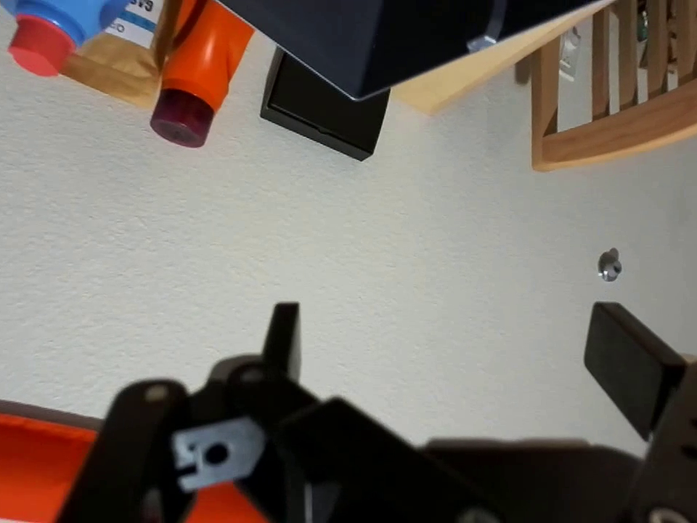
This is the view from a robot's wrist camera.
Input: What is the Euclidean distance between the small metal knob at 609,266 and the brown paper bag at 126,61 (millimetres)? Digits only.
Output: 1051
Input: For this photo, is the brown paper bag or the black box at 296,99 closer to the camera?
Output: brown paper bag
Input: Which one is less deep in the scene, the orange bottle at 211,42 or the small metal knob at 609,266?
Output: orange bottle
